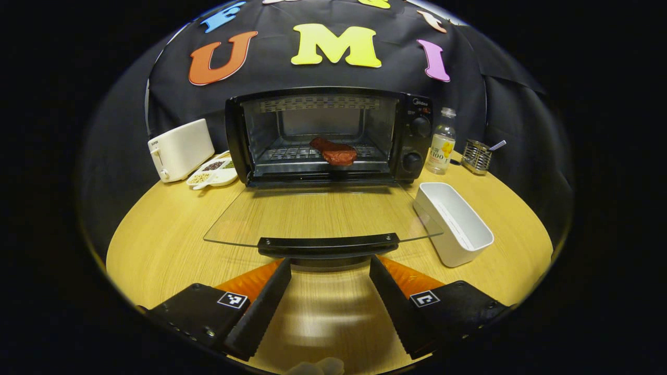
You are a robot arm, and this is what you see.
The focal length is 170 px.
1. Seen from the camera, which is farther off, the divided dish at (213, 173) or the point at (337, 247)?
I'd go with the divided dish at (213, 173).
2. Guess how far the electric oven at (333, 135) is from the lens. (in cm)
The camera is 42.0cm from the electric oven at (333, 135).
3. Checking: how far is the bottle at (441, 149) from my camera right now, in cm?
30.4cm or so.
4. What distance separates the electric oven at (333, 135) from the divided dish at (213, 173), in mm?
Roughly 322mm.
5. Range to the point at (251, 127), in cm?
Roughly 24.2cm.
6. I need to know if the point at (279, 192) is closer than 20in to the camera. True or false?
true
